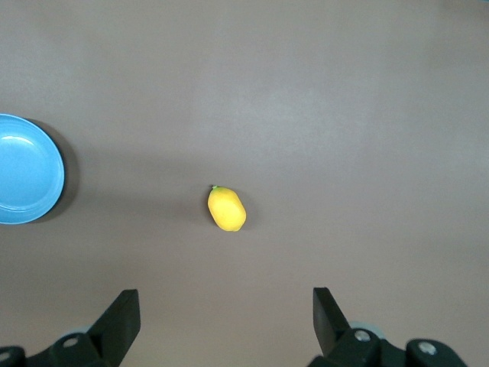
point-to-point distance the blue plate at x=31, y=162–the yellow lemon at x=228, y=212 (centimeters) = 37.4
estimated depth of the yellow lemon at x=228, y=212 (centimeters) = 52.5
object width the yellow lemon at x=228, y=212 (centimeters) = 5.7
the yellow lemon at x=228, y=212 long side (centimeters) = 9.1
